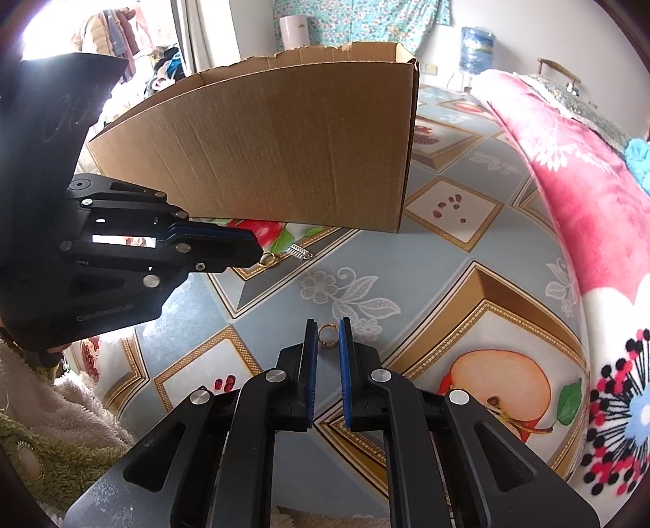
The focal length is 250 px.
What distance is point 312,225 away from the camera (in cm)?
18.0

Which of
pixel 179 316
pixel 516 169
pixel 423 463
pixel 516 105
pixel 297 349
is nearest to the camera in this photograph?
pixel 423 463

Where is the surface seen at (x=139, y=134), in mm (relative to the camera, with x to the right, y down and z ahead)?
(-149, -103, 130)

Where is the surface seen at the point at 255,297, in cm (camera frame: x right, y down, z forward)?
(-4.7, 1.9, 14.8)

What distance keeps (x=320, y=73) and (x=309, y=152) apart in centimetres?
4.7

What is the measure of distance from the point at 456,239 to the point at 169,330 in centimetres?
20.5

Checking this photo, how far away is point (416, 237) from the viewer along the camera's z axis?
164 millimetres

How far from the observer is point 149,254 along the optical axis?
8.5 cm

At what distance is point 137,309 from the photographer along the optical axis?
2.79 inches

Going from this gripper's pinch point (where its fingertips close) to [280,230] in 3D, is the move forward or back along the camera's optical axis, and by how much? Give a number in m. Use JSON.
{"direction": "forward", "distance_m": 0.052}

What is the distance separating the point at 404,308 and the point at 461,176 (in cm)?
14.8

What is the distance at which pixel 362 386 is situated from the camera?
0.076 meters

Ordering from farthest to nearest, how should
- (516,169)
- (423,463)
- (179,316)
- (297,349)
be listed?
(516,169), (179,316), (297,349), (423,463)

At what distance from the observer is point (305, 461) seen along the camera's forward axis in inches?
3.57

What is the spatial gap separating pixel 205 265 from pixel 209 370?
6.1cm

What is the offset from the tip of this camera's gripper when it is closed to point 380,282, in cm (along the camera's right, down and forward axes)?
(2.7, -2.7, 1.7)

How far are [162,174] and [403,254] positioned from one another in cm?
20.1

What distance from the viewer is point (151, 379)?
11.6cm

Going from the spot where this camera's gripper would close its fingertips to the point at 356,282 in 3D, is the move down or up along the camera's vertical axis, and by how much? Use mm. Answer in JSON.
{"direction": "up", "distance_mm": 27}

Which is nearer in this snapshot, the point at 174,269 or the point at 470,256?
the point at 174,269

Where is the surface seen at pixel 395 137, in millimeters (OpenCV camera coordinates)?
(32, -65, 111)

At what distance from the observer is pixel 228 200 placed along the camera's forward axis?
0.178 m

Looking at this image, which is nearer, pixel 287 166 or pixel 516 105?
pixel 287 166

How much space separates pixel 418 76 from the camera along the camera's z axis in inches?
3.31

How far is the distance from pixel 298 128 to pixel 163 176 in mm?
135

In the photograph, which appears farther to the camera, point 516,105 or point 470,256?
point 516,105

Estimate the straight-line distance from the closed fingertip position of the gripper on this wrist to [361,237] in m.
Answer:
0.071
